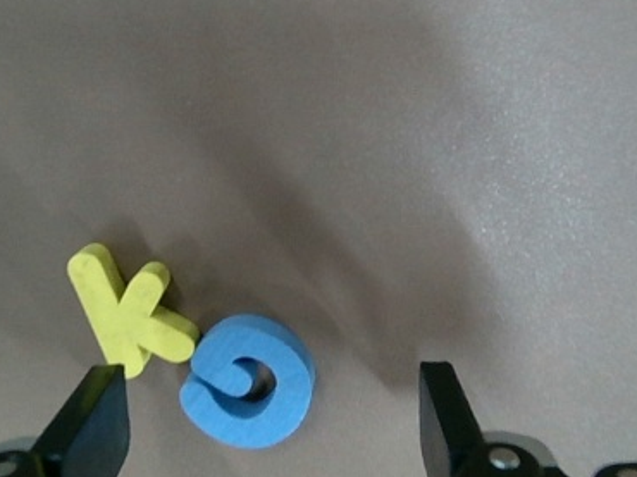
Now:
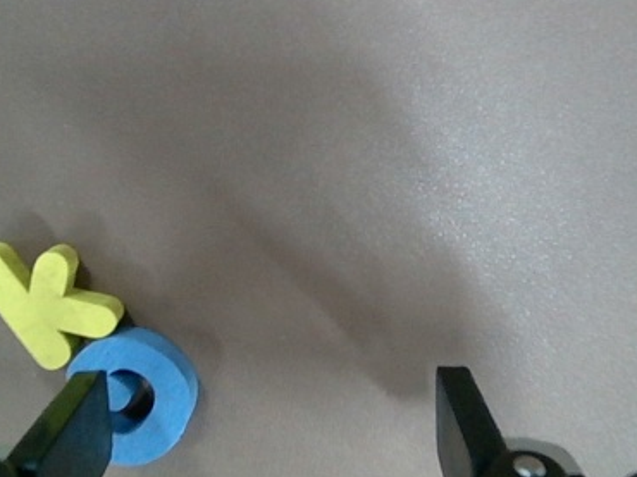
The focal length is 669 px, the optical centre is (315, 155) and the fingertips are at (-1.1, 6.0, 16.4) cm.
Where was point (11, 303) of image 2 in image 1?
[100, 309]
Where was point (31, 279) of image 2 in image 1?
[125, 292]
